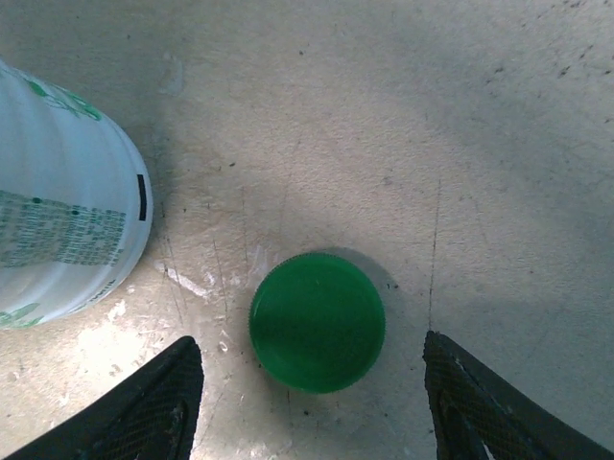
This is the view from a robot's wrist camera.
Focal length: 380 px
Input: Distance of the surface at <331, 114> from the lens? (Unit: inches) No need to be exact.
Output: about 5in
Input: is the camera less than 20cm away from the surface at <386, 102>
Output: yes
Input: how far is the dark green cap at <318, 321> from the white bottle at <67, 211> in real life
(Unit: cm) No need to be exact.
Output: about 7cm
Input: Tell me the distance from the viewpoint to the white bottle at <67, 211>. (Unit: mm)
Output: about 80mm
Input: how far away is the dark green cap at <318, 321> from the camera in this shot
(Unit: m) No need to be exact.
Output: about 0.11m
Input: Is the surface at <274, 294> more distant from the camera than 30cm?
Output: no
